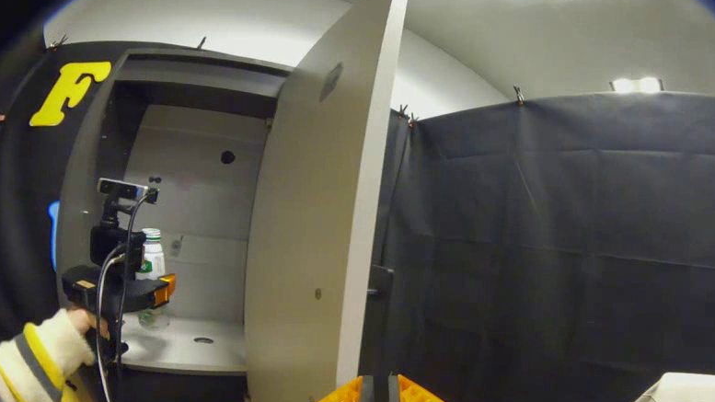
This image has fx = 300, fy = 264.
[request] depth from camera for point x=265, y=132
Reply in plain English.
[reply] Along the camera's viewing axis, point x=265, y=132 is 0.805 m out.
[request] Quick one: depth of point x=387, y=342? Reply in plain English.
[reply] The camera is separated from point x=387, y=342 by 1.159 m.
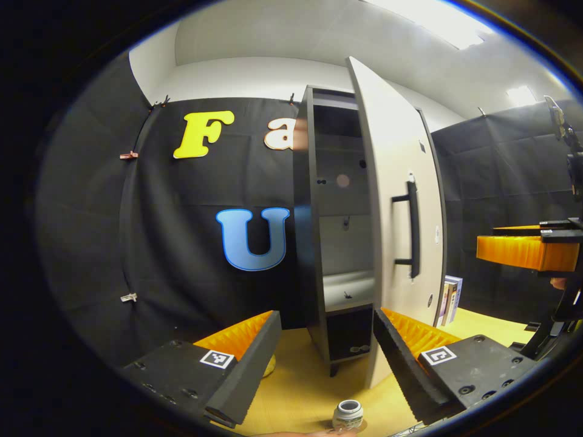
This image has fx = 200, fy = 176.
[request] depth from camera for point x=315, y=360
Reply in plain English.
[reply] Along the camera's viewing axis, point x=315, y=360 is 0.521 m out.
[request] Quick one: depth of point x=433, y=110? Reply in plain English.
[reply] The camera is separated from point x=433, y=110 by 1.424 m.
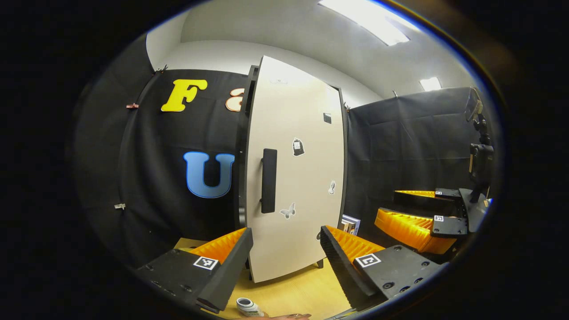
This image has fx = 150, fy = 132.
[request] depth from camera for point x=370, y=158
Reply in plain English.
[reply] Along the camera's viewing axis, point x=370, y=158 is 1.171 m out.
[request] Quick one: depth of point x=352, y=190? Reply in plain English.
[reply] The camera is separated from point x=352, y=190 by 1.299 m.
